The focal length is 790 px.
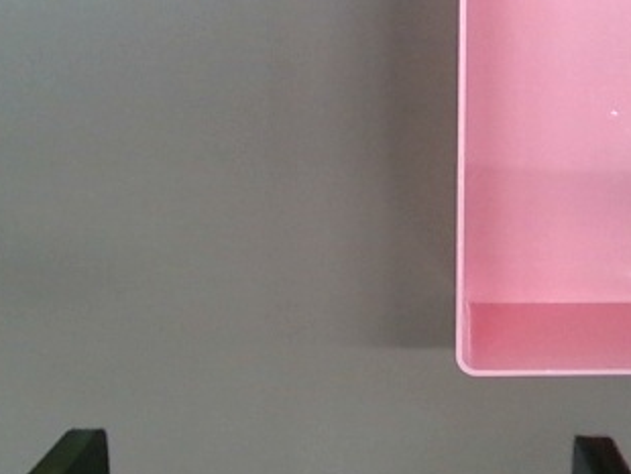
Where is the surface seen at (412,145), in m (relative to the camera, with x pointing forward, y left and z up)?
(0.590, -0.074, 0.070)

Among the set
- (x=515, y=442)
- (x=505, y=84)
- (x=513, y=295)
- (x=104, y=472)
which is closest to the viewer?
(x=104, y=472)

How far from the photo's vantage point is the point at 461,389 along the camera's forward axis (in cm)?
64.9

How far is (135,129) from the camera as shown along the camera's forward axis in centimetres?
61.0

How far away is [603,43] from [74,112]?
15.75 inches

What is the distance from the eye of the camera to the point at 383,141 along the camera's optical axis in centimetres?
59.2

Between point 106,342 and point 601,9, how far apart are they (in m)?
0.467

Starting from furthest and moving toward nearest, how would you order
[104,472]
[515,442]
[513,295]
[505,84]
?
[515,442] > [513,295] > [505,84] > [104,472]

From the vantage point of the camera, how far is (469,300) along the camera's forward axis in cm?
62.3

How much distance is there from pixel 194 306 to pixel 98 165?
0.133 metres

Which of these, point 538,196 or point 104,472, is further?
point 538,196

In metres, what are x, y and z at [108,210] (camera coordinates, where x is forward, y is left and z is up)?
(0.632, 0.159, 0.022)

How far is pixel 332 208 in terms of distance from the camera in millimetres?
612

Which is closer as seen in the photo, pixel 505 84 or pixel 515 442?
pixel 505 84

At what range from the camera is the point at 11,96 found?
0.612 m

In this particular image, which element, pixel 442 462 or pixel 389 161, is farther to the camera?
pixel 442 462

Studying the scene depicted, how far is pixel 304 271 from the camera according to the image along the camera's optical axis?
2.070ft

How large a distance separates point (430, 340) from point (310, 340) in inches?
3.80

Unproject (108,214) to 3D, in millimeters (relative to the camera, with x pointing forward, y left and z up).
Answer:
(633, 159, 19)

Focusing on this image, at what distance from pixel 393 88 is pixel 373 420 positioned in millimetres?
275

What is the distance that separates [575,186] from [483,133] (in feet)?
0.271

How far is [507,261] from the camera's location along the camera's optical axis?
61.1 centimetres

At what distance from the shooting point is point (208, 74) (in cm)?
59.1
